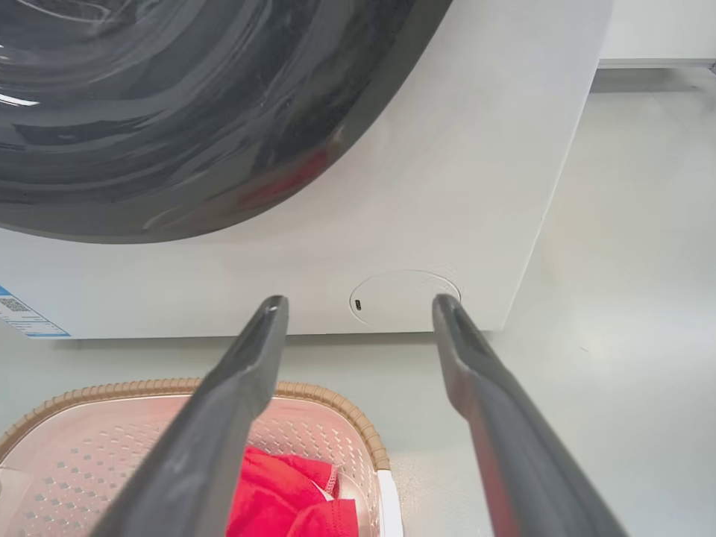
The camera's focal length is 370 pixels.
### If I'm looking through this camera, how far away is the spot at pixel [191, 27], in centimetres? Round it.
Approximately 18 centimetres.

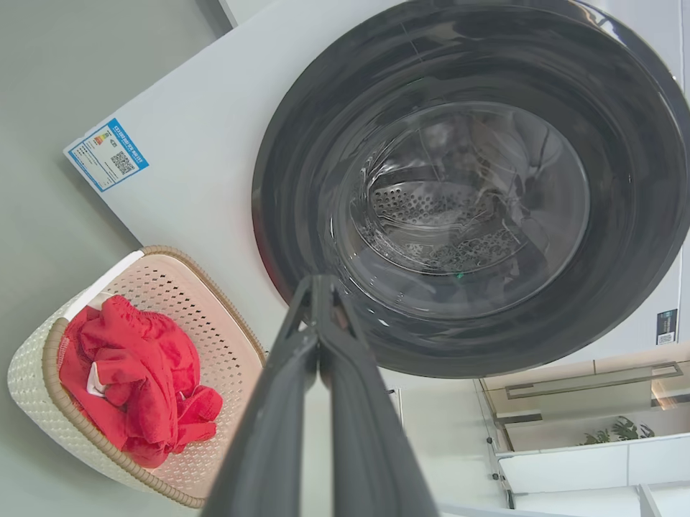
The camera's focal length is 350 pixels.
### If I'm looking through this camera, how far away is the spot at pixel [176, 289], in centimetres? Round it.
Approximately 48 centimetres.

